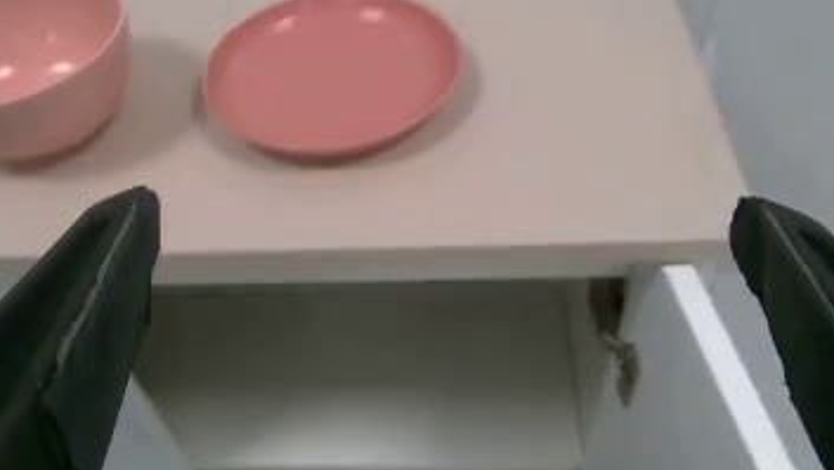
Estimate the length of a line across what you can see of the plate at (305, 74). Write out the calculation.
Real size ≈ 17.2 cm
Edge pixels: (206, 74), (459, 74)
Apparent size = 459 - 206 = 253 px
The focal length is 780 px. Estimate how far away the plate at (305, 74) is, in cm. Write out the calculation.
Depth = focal length * real size / apparent size = 780 * 17.2 / 253 = 53.0 cm
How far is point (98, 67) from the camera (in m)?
0.460
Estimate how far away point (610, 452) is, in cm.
65.2
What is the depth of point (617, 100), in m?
0.527
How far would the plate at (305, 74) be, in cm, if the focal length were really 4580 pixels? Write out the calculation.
Depth = focal length * real size / apparent size = 4580 * 17.2 / 253 = 311.4 cm
